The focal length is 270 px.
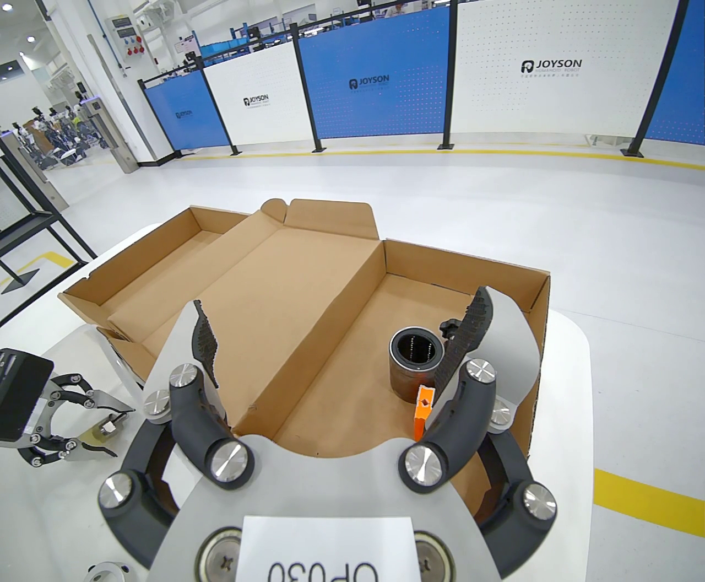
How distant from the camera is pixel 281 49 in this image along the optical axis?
8.103ft

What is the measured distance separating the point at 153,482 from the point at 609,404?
46.66 inches

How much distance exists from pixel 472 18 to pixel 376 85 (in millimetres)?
877

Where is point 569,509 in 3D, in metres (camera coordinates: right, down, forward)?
(0.206, 0.187, 0.208)

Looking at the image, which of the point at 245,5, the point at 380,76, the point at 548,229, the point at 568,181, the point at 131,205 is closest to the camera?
the point at 548,229

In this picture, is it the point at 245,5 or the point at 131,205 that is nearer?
the point at 131,205

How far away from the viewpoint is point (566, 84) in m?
1.726

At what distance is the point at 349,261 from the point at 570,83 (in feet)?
8.667

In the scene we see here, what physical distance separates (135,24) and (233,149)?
2405mm

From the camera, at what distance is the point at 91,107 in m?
3.630

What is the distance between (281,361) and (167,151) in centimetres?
523.6

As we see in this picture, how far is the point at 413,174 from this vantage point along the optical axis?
2.106 m

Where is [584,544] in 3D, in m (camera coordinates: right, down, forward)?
(0.209, 0.206, 0.190)

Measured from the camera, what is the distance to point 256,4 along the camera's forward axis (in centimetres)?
333.0

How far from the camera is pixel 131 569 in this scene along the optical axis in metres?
0.226

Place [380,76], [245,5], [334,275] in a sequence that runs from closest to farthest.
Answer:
[334,275] → [380,76] → [245,5]

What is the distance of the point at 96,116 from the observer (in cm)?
370.2

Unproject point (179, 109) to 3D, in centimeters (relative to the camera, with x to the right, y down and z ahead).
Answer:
(-210.5, -251.0, 357.3)

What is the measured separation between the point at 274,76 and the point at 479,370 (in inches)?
138.81

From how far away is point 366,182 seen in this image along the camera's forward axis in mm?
2178

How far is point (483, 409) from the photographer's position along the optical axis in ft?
0.231

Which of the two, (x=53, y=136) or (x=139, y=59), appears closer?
(x=139, y=59)

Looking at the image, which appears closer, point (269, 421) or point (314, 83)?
point (269, 421)
